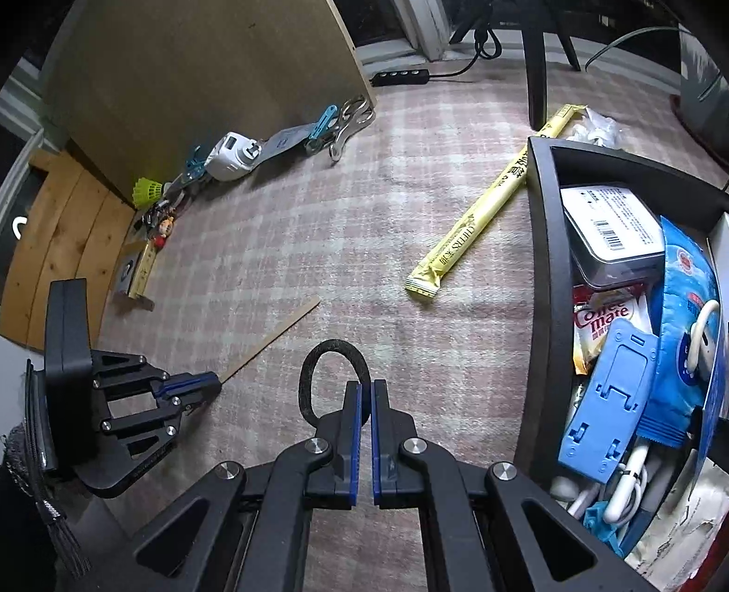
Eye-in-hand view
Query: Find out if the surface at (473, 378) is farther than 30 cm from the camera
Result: No.
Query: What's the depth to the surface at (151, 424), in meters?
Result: Around 0.139 m.
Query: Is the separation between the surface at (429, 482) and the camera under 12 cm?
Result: Yes.
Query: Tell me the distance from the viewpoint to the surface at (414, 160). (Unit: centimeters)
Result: Around 21.3 cm.
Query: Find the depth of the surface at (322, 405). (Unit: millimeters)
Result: Around 175 mm.
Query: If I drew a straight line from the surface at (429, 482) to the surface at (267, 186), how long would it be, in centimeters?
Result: Around 29.3 cm.
